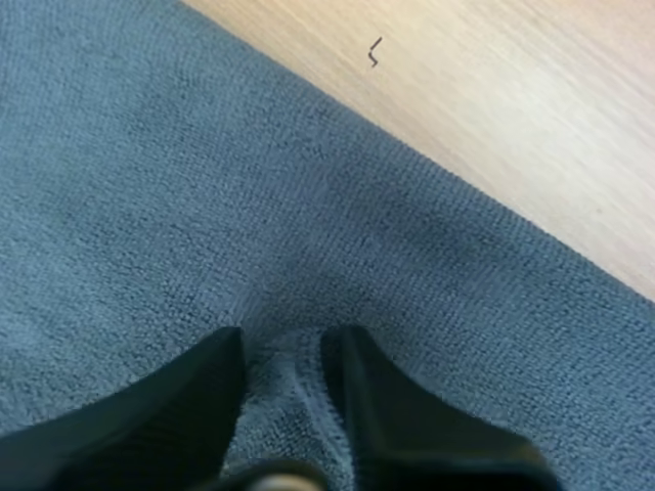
### how far away is the towel at pixel column 154, row 185 from the spot at pixel column 533, row 130
Give it in m. Answer in a sentence.
The distance is about 0.12m.

### What distance is the spot at pixel column 614, row 347 from the camera at? Give it in m. Answer in a sentence.
It's 0.11m away.

### Depth of the towel at pixel column 154, row 185 from the viewer? Give it in m. Tell me briefly.
About 0.12m from the camera.

### How far from the camera would you say the spot at pixel column 638, row 183 is? Give it in m. Answer in a sentence.
I'd estimate 0.12m.

### Tell me how far into the scene the spot at pixel column 225, row 176 sits, measured from the camera. Give it in m. Answer in a sentence.
I'd say 0.12m.

### Say how far the spot at pixel column 614, row 347 is from the spot at pixel column 498, row 206. Give it in m. Answer in a sentence.
I'd say 0.05m.

### Determine the distance from the spot at pixel column 638, row 183 to the spot at pixel column 225, row 176. Give it in m. Tell me briefly.
0.12m

